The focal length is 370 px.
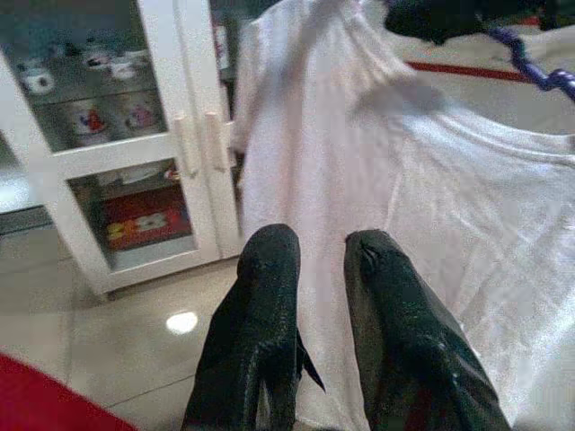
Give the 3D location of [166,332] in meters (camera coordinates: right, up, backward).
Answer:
(-0.303, -0.290, -0.914)

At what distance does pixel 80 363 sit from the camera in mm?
866

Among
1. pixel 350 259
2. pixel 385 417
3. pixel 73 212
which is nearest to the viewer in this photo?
pixel 385 417

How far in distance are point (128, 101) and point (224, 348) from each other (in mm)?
926

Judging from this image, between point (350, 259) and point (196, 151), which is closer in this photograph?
point (350, 259)

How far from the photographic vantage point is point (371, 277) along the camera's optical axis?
0.07 m

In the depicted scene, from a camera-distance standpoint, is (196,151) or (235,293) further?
(196,151)

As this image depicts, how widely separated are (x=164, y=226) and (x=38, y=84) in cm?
46.2

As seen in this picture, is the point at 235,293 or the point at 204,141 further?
the point at 204,141

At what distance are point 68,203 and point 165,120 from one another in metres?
0.28

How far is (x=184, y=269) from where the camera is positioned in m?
1.05

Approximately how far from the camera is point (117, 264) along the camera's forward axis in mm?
959

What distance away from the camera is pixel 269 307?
0.217ft

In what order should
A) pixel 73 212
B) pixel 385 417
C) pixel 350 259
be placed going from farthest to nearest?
pixel 73 212, pixel 350 259, pixel 385 417

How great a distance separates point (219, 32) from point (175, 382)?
2.588 feet

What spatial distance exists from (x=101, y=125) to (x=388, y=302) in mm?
977

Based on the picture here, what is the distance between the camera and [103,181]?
2.787 feet

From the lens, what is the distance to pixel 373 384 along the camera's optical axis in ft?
0.23

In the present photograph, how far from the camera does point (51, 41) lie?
2.684ft

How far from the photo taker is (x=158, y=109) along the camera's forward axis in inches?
31.31

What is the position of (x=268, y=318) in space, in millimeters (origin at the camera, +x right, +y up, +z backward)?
(-3, -18, -64)

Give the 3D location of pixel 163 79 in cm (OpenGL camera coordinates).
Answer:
(-24.6, 27.3, -71.8)

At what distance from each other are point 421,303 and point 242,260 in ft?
0.12
